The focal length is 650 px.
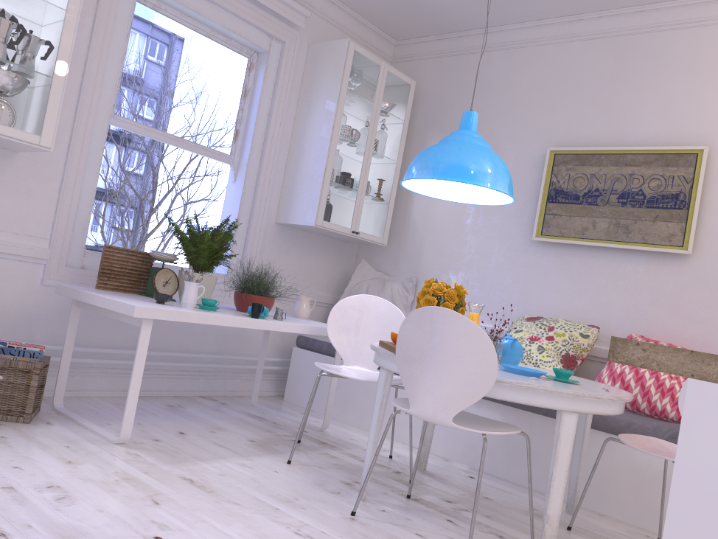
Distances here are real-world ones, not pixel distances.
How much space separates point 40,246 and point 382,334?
6.14ft

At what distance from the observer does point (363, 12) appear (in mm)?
4930

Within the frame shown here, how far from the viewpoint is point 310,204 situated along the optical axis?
447cm

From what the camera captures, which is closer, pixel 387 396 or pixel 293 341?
pixel 387 396

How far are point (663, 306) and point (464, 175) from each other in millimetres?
1705

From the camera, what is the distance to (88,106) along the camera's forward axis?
11.6 feet

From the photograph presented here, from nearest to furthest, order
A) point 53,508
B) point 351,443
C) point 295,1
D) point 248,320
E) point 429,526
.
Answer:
1. point 53,508
2. point 429,526
3. point 248,320
4. point 351,443
5. point 295,1

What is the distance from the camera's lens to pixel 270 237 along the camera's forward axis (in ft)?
15.3

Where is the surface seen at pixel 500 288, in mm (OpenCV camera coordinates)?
(974, 132, 4523)

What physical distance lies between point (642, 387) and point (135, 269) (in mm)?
2738

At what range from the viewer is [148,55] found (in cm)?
394

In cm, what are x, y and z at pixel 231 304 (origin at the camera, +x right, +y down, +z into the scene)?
(-87, 24, 444)

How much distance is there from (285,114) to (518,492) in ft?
9.48

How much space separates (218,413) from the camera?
384cm

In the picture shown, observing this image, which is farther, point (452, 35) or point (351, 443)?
point (452, 35)

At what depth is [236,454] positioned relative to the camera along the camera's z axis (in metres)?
3.04

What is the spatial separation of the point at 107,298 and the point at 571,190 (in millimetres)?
2893

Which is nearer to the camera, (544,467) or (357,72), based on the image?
(544,467)

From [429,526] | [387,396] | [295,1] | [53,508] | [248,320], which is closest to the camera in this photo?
[53,508]

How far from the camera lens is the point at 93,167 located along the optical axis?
364 cm

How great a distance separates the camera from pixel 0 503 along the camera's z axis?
201 cm

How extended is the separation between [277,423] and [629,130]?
9.27 feet

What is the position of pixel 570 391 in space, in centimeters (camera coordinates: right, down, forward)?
(77, 44, 238)
